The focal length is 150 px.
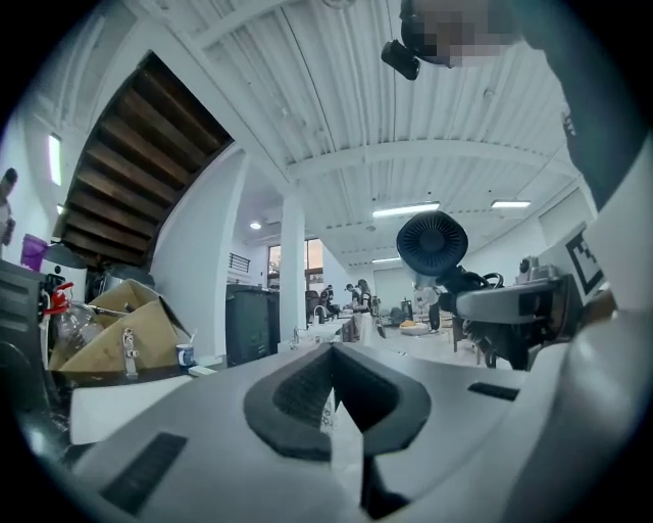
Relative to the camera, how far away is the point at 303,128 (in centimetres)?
131.9

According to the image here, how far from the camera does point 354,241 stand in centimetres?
405.1

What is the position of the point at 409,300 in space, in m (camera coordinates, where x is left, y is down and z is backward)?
(-2.483, 1.141, -4.326)

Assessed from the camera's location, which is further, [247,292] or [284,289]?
[284,289]

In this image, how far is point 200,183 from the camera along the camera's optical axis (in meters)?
1.443

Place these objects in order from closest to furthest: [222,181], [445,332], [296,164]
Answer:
[222,181] < [296,164] < [445,332]

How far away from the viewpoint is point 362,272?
4.412 m

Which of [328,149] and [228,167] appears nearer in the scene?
[228,167]

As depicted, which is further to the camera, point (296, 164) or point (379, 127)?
point (296, 164)

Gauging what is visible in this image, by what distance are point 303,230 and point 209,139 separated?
5.034ft

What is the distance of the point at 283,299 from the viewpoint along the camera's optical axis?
5.581ft

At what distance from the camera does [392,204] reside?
2.698 metres

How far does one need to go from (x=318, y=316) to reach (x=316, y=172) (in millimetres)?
2127

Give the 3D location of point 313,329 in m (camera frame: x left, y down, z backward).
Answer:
(0.211, 0.933, -2.072)

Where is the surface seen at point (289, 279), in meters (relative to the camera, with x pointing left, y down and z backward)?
(0.456, 0.183, -1.742)

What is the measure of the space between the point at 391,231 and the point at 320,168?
2581 millimetres

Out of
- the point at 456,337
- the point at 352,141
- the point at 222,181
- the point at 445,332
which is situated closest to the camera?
the point at 222,181

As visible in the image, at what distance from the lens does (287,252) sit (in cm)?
183.2

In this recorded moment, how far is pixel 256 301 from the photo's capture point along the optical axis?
1.392 meters

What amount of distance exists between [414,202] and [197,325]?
354.5cm

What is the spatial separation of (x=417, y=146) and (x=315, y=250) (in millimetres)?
4324

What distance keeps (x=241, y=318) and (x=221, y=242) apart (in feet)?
2.140

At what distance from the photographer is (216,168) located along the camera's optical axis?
140.7 cm
